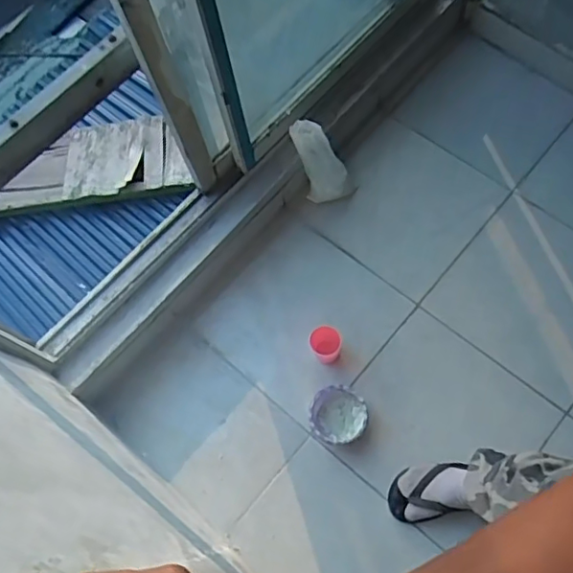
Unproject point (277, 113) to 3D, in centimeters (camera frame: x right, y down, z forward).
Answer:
(-2.2, -41.2, 139.6)

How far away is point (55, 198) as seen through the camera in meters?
2.50

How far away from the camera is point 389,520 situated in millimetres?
1240

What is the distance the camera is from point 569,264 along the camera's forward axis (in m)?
1.46

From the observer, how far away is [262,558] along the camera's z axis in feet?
4.00

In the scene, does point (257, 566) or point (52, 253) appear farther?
point (52, 253)

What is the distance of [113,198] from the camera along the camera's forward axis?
2.50 meters

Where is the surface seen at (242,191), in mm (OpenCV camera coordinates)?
(-109, -237, 1460)

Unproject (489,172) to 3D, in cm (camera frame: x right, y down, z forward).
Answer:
(52.7, -29.5, 152.5)

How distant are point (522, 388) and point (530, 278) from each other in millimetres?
286

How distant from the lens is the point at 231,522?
126.2 cm

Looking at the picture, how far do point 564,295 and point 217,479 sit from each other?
3.079 ft

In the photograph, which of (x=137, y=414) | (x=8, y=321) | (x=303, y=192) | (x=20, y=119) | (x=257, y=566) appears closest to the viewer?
(x=20, y=119)

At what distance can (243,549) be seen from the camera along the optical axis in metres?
1.23

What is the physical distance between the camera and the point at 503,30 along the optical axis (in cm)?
157.4

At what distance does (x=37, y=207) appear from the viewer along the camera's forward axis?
2.51 m

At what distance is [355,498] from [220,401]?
37.4 centimetres

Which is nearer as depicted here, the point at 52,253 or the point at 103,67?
the point at 103,67

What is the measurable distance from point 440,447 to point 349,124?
84.9cm

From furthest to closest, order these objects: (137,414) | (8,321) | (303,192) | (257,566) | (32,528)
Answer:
(8,321) → (303,192) → (137,414) → (257,566) → (32,528)

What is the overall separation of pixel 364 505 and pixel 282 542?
7.55 inches

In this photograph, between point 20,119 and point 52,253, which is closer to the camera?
point 20,119

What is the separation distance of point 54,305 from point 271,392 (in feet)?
4.55
